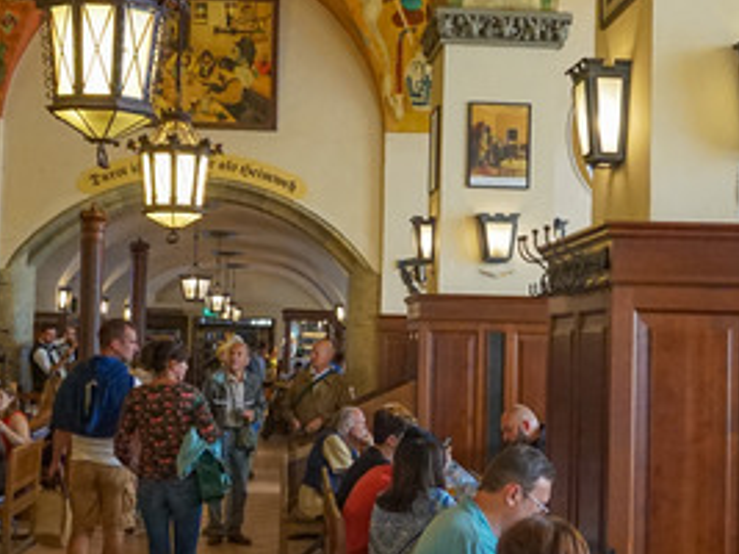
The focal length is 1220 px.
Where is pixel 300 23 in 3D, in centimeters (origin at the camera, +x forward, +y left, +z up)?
(1606, 89, 329)

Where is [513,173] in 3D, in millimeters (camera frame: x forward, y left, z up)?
(9282, -1098, 784)

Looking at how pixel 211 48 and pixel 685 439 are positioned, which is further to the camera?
pixel 211 48

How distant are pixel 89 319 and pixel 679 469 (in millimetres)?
10587

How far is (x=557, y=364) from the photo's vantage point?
5.38 meters

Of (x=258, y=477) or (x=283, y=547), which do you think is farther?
(x=258, y=477)

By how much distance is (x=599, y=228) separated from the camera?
4.66 m

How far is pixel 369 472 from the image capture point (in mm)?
5556

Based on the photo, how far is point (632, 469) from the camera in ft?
14.6

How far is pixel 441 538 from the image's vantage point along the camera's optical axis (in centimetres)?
338

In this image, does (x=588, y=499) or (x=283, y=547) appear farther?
(x=283, y=547)

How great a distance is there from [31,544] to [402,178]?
7935mm

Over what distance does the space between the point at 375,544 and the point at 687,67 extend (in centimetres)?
221

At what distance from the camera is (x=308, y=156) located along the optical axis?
52.4 ft

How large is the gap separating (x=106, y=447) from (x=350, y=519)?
1.78 meters

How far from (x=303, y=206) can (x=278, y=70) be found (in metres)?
1.80

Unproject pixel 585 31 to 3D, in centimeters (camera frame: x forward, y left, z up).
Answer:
(1534, -271, 306)

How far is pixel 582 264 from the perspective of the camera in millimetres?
4935

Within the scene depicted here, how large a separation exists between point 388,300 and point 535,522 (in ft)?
42.6

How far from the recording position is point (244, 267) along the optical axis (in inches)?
1263

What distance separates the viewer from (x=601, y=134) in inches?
195

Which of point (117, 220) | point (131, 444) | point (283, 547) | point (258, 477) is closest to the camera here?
point (131, 444)

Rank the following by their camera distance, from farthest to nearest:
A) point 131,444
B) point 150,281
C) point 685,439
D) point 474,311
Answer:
point 150,281, point 474,311, point 131,444, point 685,439
